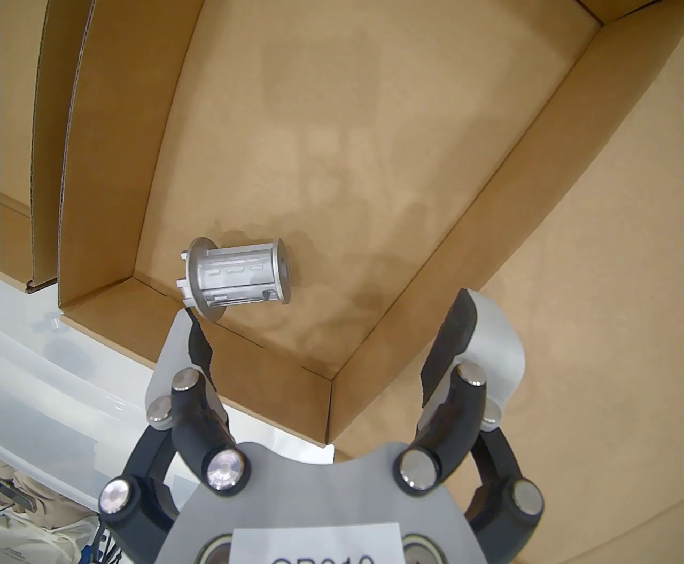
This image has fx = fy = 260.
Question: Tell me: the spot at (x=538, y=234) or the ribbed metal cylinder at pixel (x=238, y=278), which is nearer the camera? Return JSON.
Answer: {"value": "spot at (x=538, y=234)"}

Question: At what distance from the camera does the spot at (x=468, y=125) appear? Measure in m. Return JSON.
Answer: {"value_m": 0.152}

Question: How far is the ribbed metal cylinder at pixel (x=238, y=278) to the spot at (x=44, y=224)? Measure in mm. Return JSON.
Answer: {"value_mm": 118}

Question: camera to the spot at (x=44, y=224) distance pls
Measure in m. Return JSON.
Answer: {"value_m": 0.142}

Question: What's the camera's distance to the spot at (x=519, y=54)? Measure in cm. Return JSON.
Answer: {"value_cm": 13.3}

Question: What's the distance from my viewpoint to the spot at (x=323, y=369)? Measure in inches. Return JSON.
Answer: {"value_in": 9.2}

